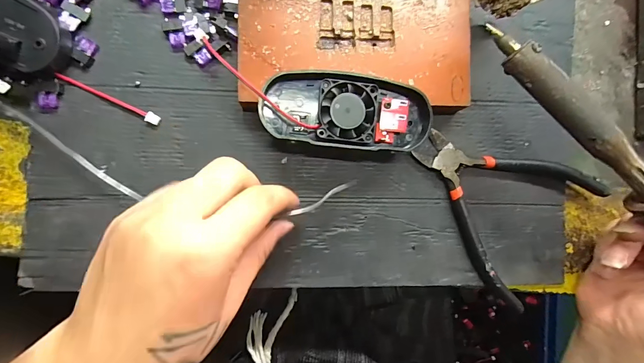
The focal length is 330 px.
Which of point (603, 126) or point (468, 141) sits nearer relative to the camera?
point (603, 126)

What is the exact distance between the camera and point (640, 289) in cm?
23.2

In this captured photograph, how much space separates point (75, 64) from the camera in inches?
9.39

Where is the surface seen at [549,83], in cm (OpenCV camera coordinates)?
(13.5, -5.8, 19.7)

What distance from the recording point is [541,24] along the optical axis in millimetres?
274

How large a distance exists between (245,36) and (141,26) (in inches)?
3.31

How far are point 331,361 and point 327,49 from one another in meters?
0.279

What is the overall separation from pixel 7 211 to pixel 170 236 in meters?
0.179

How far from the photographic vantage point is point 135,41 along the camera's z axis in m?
0.247

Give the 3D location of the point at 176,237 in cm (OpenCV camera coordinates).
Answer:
(-6.6, 2.5, 15.1)

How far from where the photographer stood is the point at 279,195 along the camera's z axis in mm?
193

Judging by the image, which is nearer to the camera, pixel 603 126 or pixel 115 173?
pixel 603 126

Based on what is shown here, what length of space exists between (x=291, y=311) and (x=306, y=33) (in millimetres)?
267

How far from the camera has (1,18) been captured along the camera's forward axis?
0.211m

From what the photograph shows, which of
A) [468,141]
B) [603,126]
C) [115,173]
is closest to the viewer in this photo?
[603,126]

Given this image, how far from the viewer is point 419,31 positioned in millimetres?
244

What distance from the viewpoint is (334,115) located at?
22.5 centimetres

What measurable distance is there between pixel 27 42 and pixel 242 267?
206 mm

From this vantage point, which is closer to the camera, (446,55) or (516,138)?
(446,55)

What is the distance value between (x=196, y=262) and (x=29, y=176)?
0.181 metres

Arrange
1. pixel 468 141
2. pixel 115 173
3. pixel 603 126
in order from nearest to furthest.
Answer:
pixel 603 126, pixel 115 173, pixel 468 141

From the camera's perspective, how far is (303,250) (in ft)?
0.828

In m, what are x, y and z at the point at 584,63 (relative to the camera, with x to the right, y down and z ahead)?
(0.223, -0.100, 0.281)
